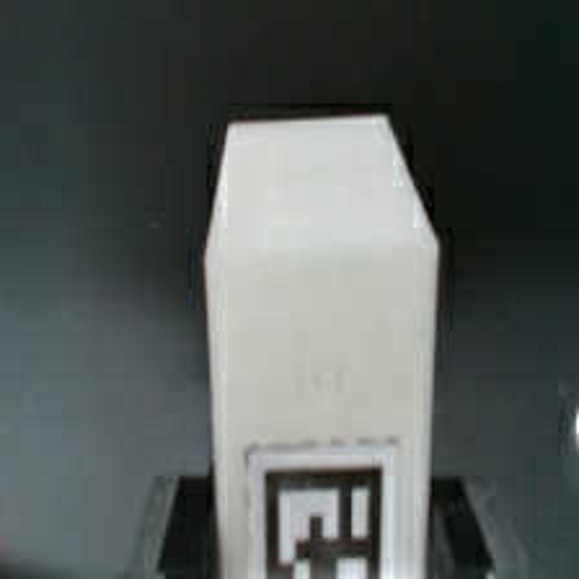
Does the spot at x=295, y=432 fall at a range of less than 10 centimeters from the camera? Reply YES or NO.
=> YES
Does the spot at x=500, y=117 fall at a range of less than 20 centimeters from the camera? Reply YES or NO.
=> YES
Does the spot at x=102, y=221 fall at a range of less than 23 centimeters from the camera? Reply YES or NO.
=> YES
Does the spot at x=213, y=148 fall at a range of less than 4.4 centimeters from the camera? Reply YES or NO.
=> NO
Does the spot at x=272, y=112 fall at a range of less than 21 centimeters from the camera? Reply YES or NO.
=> YES
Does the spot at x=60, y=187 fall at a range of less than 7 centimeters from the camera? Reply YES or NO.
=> NO
